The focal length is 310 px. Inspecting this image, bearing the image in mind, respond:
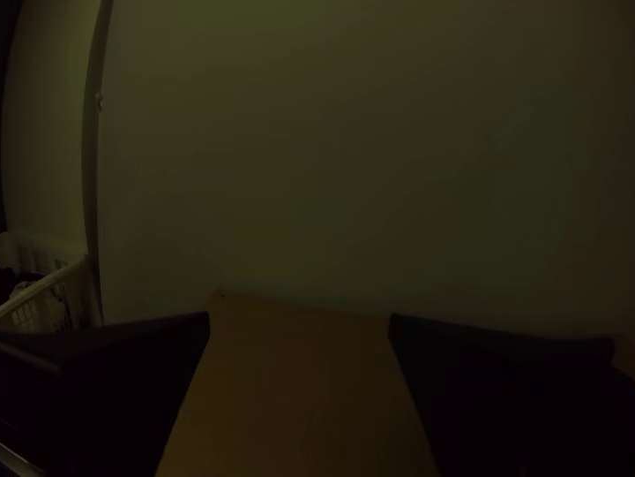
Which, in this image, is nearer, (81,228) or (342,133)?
(342,133)

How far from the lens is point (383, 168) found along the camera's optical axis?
0.537 m

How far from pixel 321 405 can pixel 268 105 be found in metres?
0.500

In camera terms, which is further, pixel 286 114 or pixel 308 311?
pixel 308 311

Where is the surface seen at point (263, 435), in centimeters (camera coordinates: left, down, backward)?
(6.1, 23.4, -30.4)

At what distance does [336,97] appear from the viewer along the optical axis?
0.505m

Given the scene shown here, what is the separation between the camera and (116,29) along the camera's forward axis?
0.477 m

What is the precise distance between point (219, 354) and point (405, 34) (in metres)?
0.640

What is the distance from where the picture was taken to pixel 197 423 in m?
0.299

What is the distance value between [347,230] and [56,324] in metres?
0.795

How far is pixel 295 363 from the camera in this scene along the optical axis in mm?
442

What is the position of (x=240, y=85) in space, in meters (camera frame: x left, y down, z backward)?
(0.141, -0.288, -0.508)

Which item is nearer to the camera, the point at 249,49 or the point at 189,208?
the point at 249,49

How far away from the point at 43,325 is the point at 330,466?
750 mm

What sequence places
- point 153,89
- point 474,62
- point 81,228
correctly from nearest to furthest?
point 474,62 < point 153,89 < point 81,228

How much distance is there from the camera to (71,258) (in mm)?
669

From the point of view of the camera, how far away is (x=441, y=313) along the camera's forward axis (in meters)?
0.614

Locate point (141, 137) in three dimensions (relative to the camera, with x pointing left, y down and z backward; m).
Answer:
(0.374, -0.220, -0.550)

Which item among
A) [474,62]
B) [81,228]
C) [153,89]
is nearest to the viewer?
[474,62]

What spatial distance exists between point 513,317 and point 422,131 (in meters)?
0.481

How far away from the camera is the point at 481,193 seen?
0.534 metres

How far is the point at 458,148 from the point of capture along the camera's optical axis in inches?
20.20

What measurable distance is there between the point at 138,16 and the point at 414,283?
860 mm
